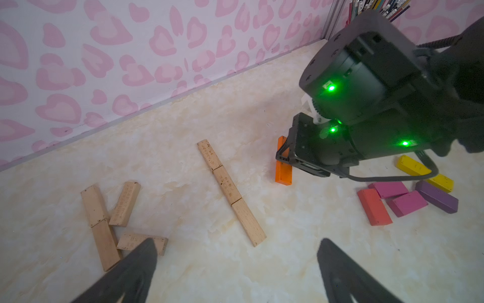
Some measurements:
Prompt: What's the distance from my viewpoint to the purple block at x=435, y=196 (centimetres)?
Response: ~31.9 centimetres

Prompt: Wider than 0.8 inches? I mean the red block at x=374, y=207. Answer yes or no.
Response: yes

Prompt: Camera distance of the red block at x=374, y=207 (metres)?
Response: ~0.310 metres

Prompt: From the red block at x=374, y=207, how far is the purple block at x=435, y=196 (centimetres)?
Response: ~12.6 centimetres

